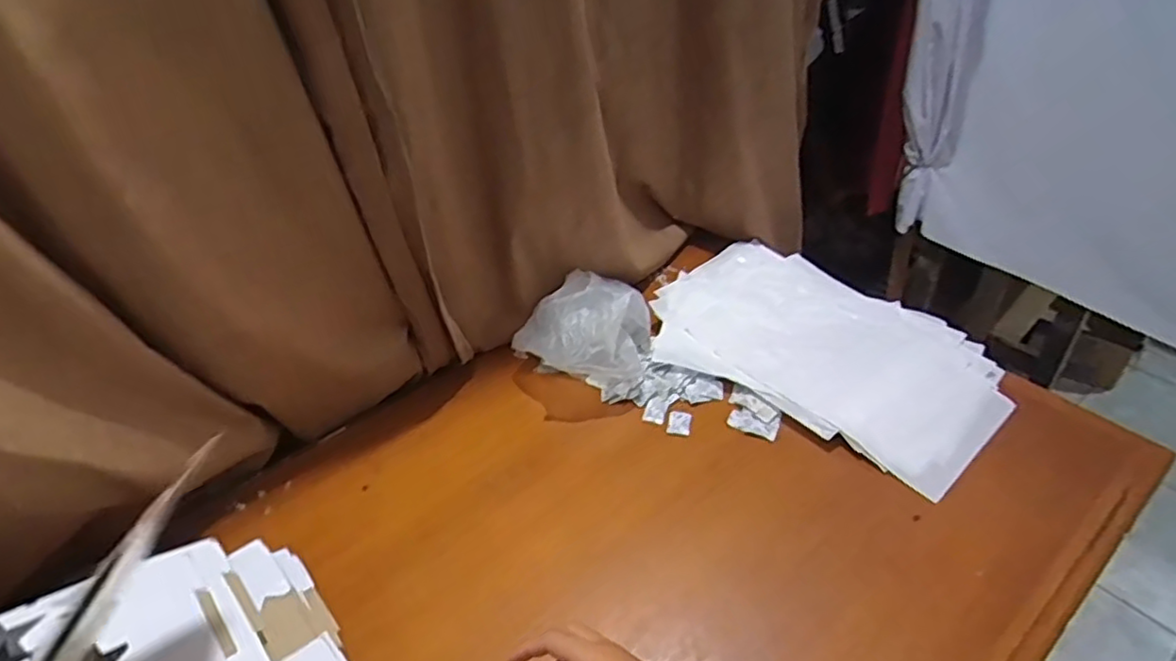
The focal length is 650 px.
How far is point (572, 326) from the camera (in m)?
0.91
